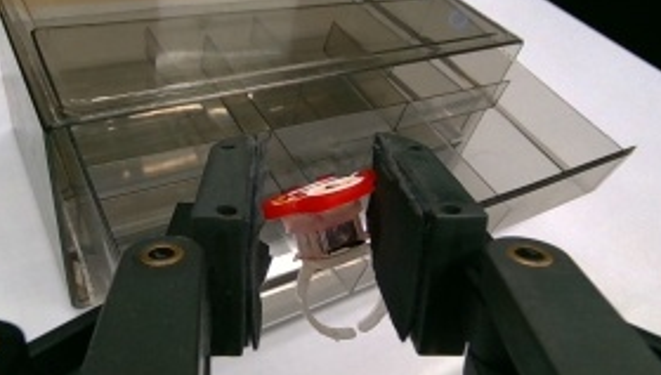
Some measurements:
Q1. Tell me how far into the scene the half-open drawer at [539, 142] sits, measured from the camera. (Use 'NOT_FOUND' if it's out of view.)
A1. approximately 10.4 in

